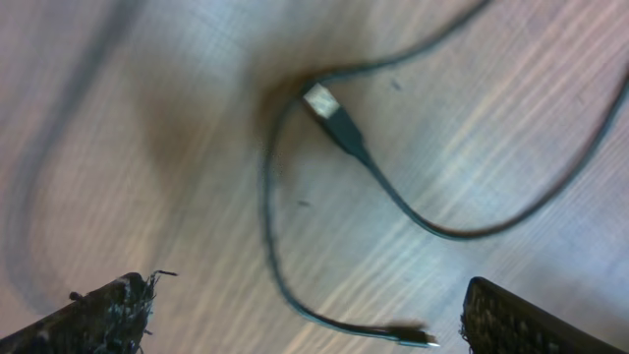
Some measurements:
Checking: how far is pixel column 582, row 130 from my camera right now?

7.5in.

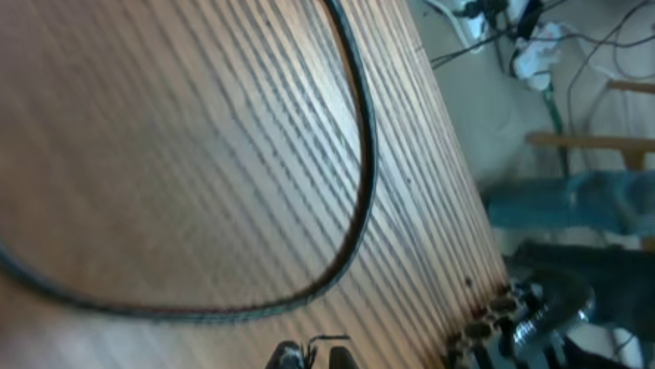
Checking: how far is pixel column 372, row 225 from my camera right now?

8.2in.

